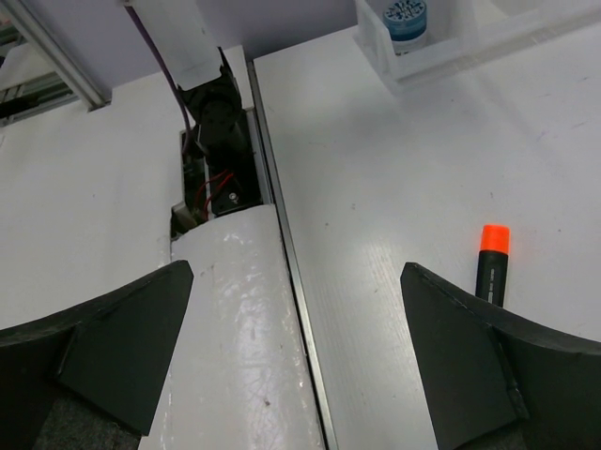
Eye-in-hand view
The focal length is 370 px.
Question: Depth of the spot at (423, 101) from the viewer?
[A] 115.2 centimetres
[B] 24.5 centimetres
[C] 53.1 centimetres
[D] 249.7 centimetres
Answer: [C] 53.1 centimetres

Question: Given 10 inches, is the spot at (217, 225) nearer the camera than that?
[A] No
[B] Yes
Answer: [A] No

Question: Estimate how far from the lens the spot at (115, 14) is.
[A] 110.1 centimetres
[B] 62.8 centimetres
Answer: [B] 62.8 centimetres

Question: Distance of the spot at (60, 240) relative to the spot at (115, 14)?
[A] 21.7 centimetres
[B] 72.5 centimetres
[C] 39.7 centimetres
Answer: [C] 39.7 centimetres

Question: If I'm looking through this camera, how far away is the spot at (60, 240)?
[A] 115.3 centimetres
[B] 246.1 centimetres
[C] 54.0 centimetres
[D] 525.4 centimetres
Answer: [C] 54.0 centimetres

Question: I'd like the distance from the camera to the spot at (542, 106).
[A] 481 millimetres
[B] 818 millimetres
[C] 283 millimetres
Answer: [A] 481 millimetres

